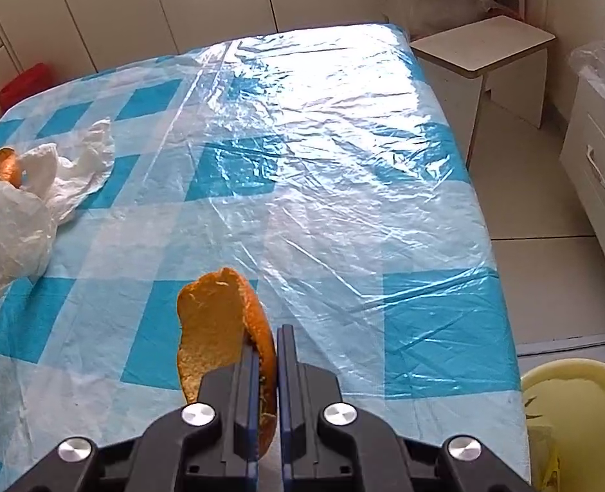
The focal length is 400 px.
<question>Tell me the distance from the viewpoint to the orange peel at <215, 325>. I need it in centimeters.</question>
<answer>The camera sees the orange peel at <215, 325> at a depth of 12 centimeters.</answer>
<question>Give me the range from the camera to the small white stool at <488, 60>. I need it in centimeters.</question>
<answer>The small white stool at <488, 60> appears at a camera distance of 62 centimeters.</answer>
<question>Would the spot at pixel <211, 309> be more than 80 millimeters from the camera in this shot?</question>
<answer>yes</answer>
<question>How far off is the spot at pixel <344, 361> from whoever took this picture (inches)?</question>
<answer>The spot at pixel <344, 361> sits 6 inches from the camera.</answer>
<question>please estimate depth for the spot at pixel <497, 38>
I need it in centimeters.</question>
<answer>The estimated depth of the spot at pixel <497, 38> from the camera is 69 centimeters.</answer>
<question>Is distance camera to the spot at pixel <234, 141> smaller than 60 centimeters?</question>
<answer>yes</answer>
